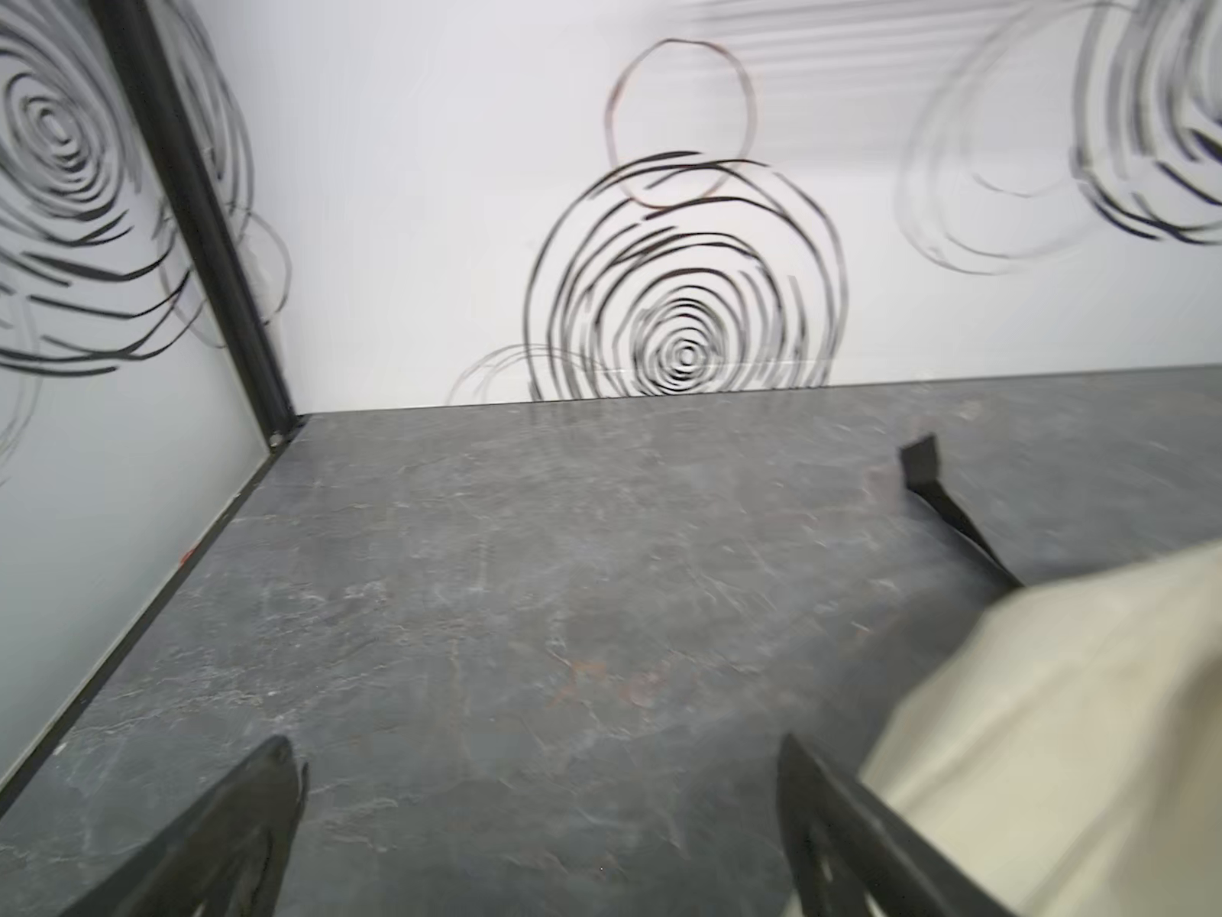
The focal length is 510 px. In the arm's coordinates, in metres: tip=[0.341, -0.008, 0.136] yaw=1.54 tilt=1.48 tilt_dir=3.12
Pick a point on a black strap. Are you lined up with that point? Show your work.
Black strap: pixel (955, 515)
Where the gripper would land if it went straight down: below the image
Gap right in the image: about 0.263 m
Gap up in the image: about 0.214 m
Image right, in the arm's axes = (cos(yaw), sin(yaw)) = (cos(1.54), sin(1.54)) = (0.031, 1.000)
Image up, in the arm's axes = (-sin(yaw), cos(yaw)) = (-1.000, 0.031)
Move = gap right * image right + gap up * image up = 0.263 * (0.031, 1.000) + 0.214 * (-1.000, 0.031) = (-0.206, 0.270) m
Target = tip + move = (0.341, -0.008) + (-0.206, 0.270) = (0.135, 0.262) m
Length of the move = sqrt((-0.206)^2 + 0.270^2) = 0.340 m
Lined up (within 0.02 m)? 0.340 >= 0.02, so no
